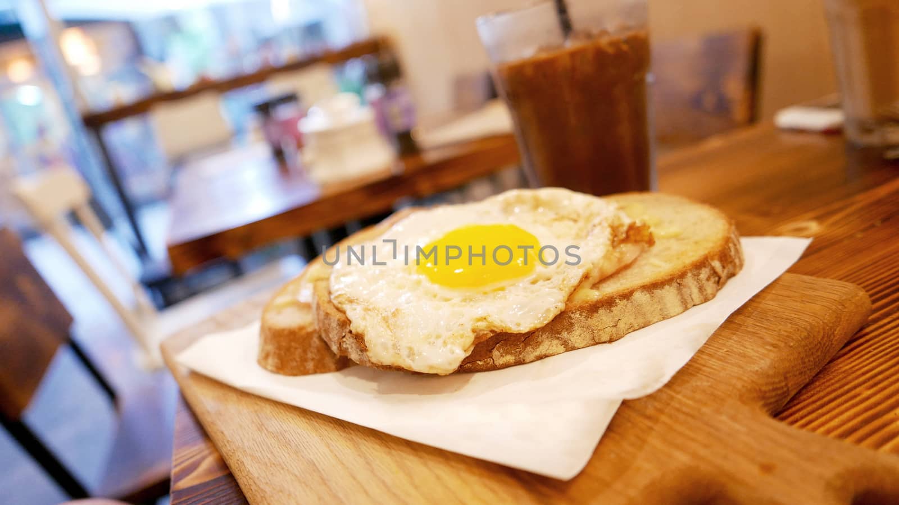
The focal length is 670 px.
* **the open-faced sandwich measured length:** 0.211 meters
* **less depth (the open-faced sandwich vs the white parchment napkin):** the white parchment napkin
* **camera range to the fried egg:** 0.292 meters
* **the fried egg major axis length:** 0.131 meters
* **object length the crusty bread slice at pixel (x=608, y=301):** 0.174 meters
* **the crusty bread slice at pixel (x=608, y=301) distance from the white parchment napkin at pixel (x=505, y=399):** 0.059 meters
